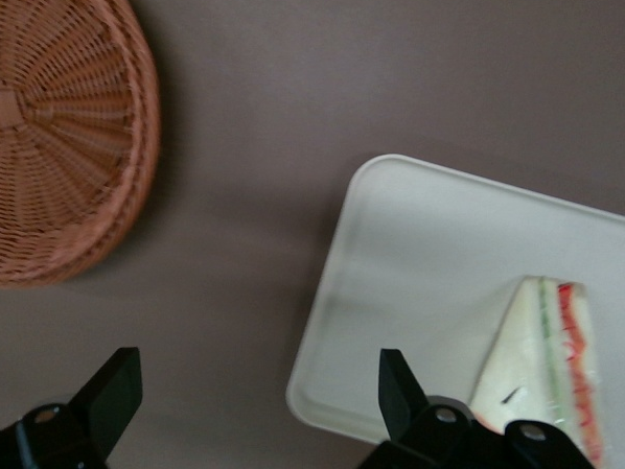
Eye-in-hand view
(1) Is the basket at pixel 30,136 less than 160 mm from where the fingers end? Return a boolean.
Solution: false
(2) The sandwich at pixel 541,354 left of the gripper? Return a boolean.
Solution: false
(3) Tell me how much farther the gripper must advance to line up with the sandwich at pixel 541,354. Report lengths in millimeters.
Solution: It's 153 mm.
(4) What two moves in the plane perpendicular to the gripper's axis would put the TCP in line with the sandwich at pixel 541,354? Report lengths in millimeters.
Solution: The gripper should go 216 mm to the right and 82 mm down.
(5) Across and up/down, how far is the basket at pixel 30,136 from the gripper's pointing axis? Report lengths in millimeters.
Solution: The alignment correction needed for the basket at pixel 30,136 in the end effector's frame is 210 mm to the left and 95 mm up.
